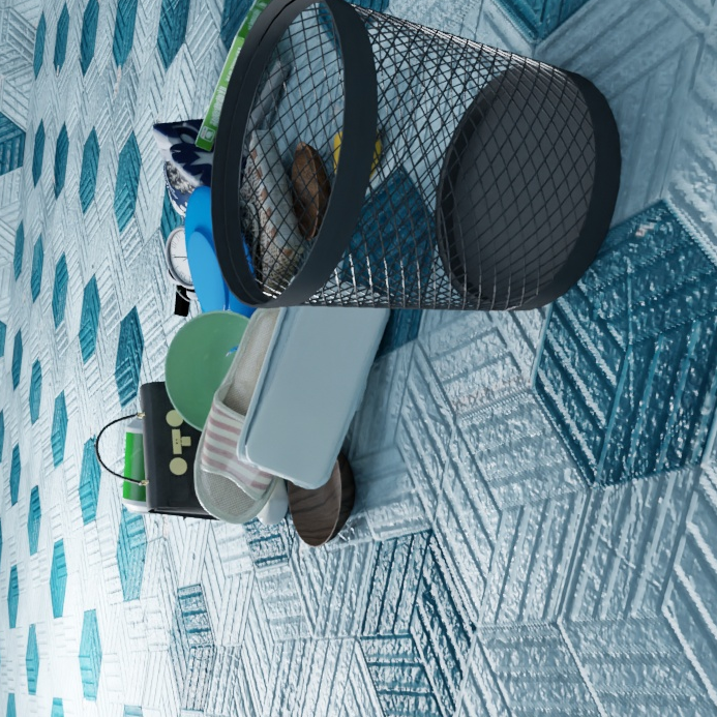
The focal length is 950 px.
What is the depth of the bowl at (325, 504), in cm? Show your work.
Edges: (292, 522), (355, 485)
True size across the view ≈ 7.7 cm
Size in the image = √((355 - 292)² + (522 - 485)²) = 73 px
Distance from the camera = focal length × true size / size in the image = 950 × 7.7 / 73 = 100.2 cm
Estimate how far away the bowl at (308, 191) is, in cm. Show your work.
Edges: (301, 141), (314, 237)
True size across the view ≈ 10.8 cm
Size in the image = √((314 - 301)² + (237 - 141)²) = 97 px
Distance from the camera = focal length × true size / size in the image = 950 × 10.8 / 97 = 105.8 cm
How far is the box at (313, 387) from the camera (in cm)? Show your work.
Edges: (358, 307), (301, 488)
True size across the view ≈ 19.5 cm
Size in the image = √((358 - 301)² + (488 - 307)²) = 190 px
Distance from the camera = focal length × true size / size in the image = 950 × 19.5 / 190 = 97.5 cm
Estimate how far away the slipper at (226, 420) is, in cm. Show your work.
Edges: (261, 310), (268, 524)
True size across the view ≈ 24.3 cm
Size in the image = √((268 - 261)² + (524 - 310)²) = 214 px
Distance from the camera = focal length × true size / size in the image = 950 × 24.3 / 214 = 107.9 cm
